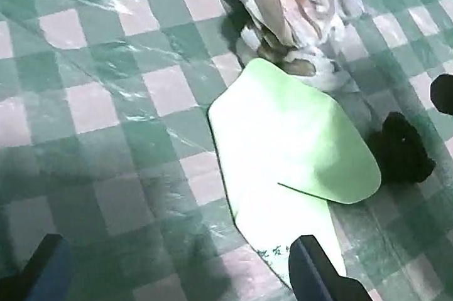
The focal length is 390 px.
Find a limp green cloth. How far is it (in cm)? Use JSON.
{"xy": [290, 150], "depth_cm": 25.6}
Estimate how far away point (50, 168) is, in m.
0.228
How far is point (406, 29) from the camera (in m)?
0.333
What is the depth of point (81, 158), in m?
0.237
